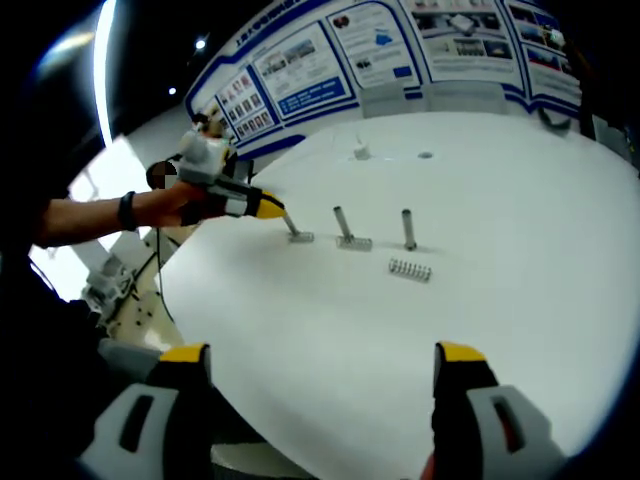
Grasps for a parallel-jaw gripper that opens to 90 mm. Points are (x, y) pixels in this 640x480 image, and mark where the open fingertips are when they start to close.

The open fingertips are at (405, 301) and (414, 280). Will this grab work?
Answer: No

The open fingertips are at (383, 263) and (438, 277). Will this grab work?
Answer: Yes

